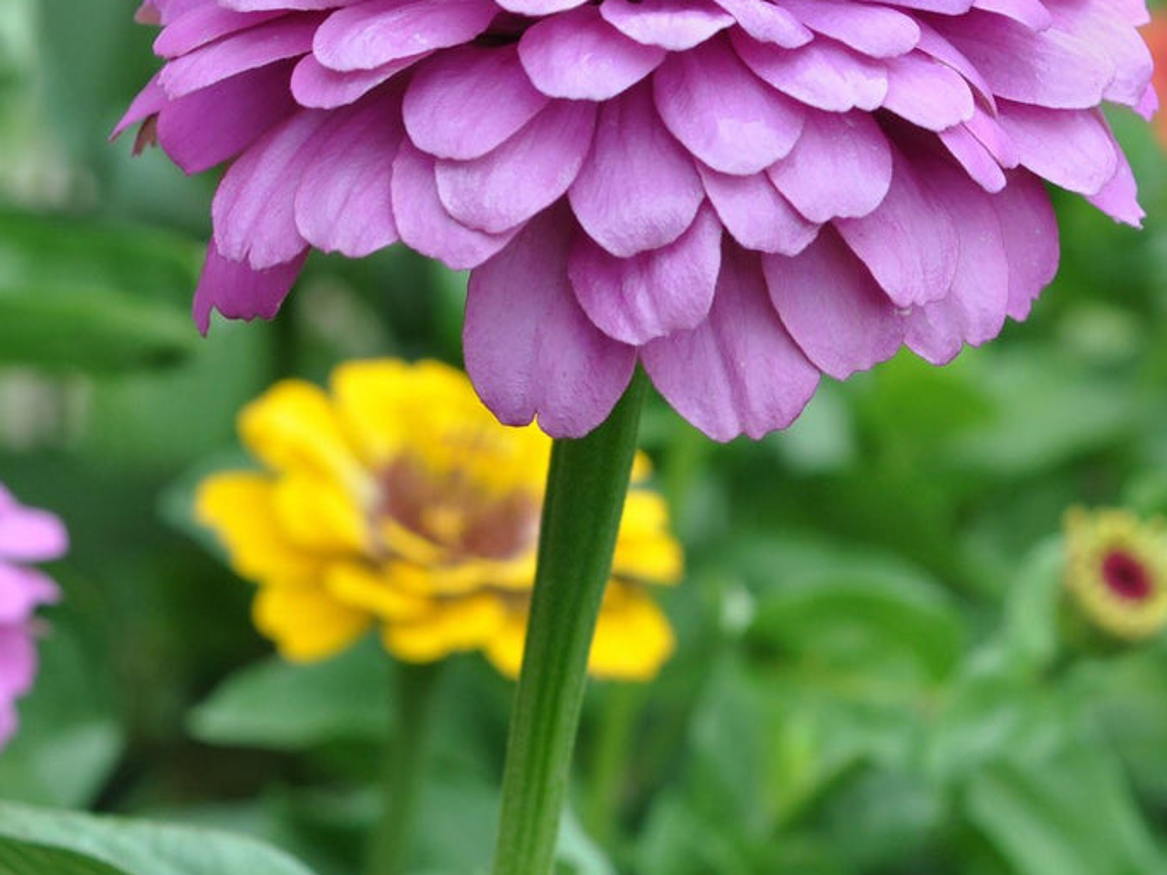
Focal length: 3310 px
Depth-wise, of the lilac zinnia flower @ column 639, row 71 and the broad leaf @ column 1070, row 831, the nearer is the lilac zinnia flower.
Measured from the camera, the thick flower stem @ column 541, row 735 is 11 inches away.
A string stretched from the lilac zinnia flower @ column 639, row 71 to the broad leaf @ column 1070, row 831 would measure 7 inches.
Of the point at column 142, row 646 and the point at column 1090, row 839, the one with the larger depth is the point at column 142, row 646.
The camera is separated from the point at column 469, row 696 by 19 inches.
